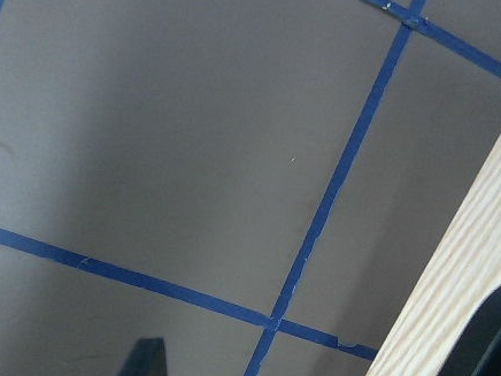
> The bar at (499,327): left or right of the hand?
right
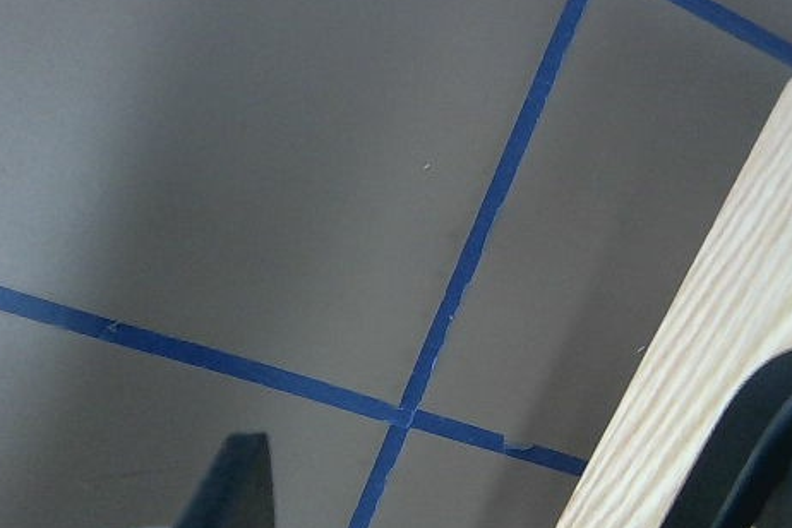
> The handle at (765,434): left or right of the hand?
right
